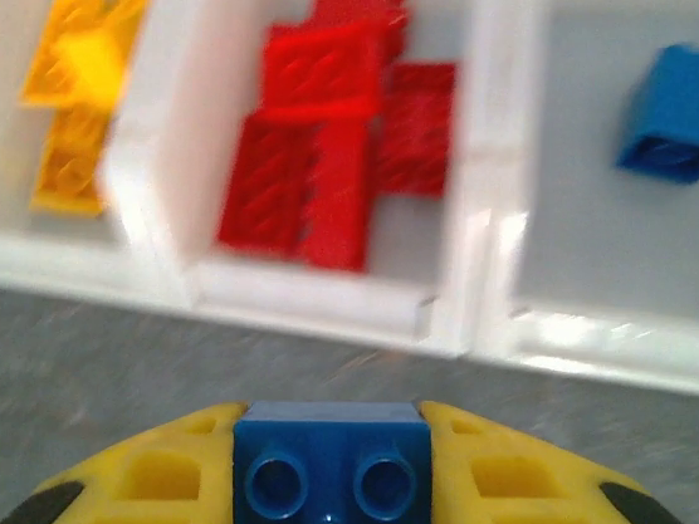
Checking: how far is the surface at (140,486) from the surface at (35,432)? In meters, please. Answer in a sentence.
The distance separating the surface at (140,486) and the surface at (35,432) is roughly 0.214 meters.

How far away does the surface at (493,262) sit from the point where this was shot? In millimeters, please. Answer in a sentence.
The distance between the lens and the surface at (493,262) is 148 millimeters.

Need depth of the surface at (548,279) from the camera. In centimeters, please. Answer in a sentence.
The surface at (548,279) appears at a camera distance of 20.6 centimeters.

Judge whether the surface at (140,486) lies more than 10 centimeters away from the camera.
no

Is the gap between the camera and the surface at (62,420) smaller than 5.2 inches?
no

